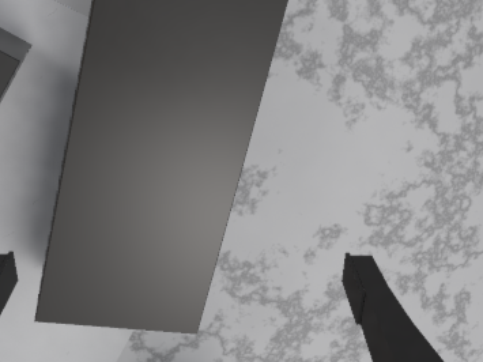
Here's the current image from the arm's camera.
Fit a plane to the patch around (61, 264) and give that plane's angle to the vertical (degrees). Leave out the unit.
90
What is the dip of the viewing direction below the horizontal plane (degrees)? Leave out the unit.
63
